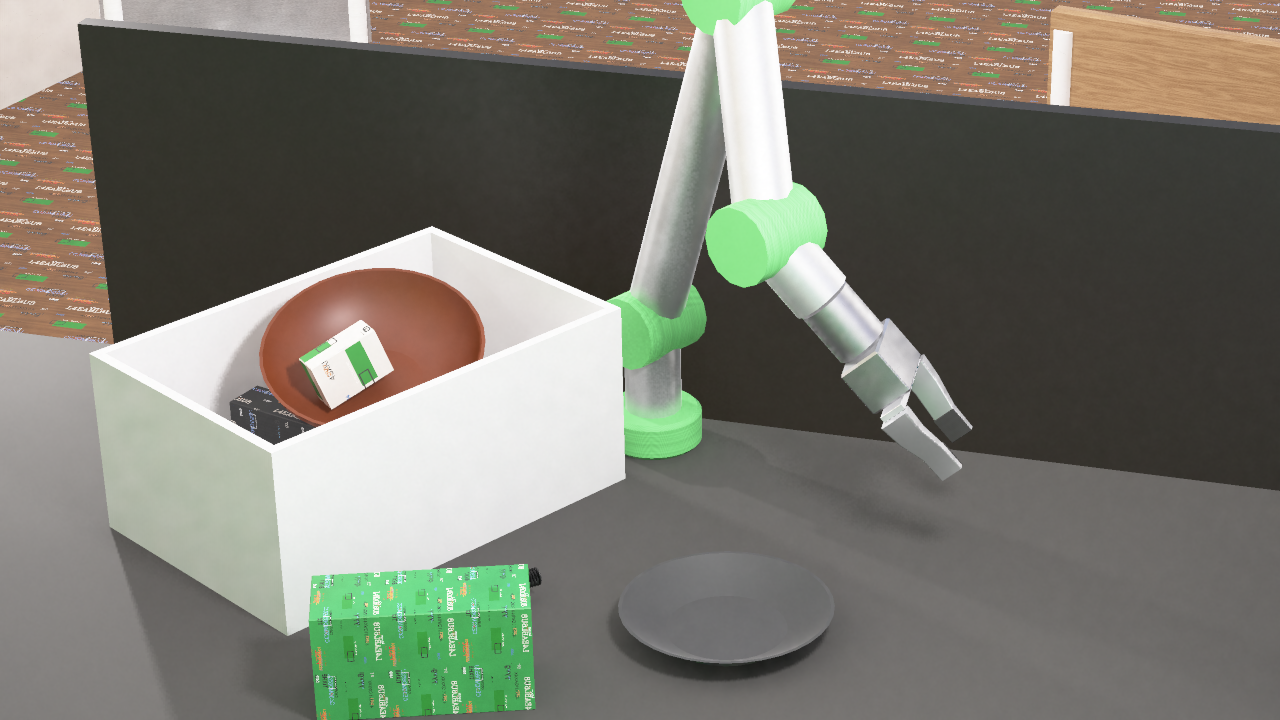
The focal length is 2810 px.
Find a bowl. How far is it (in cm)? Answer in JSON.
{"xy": [401, 321], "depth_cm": 249.9}
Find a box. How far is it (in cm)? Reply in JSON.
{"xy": [422, 642], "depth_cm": 216.3}
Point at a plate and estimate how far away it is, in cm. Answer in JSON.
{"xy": [726, 607], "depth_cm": 232.3}
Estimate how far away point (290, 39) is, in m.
2.94
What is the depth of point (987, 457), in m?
2.56
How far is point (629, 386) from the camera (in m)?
2.56
